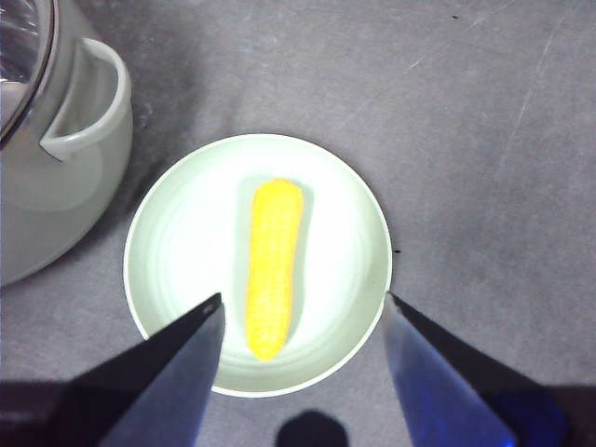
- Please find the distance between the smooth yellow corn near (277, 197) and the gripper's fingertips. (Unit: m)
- 0.189m
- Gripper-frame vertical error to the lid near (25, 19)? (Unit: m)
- 0.102m up
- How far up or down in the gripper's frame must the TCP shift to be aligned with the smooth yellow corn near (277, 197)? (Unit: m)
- 0.025m down
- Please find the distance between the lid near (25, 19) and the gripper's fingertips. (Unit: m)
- 0.332m
